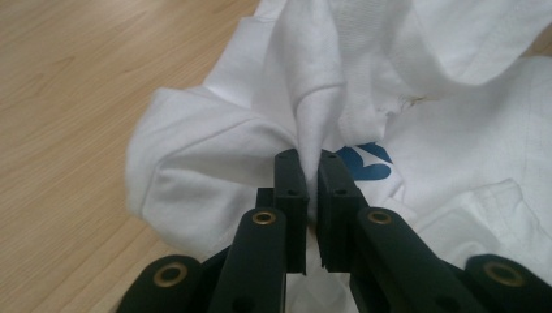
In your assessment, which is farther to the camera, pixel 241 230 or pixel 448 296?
pixel 241 230

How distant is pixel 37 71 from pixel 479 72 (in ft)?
0.981

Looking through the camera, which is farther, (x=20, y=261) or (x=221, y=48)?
(x=221, y=48)

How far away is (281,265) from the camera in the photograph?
56mm

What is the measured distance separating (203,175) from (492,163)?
0.143m

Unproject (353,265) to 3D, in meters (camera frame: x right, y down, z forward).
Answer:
(0.021, 0.029, 0.076)

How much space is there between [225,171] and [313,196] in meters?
0.037

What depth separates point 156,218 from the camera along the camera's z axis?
113 mm

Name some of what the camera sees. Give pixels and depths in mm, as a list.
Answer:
- shirt (215, 162): 108 mm

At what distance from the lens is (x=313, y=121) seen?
9.6cm

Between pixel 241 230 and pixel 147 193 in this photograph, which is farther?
pixel 147 193

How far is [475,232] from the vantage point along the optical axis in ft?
0.347

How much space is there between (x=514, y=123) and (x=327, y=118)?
0.131m

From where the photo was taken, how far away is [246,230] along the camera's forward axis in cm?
6.7

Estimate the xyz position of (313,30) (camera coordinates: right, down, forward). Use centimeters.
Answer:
(1.3, -4.4, 9.8)

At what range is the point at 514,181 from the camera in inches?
4.87

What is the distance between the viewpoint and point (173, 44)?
0.733 ft

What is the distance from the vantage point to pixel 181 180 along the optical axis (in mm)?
108
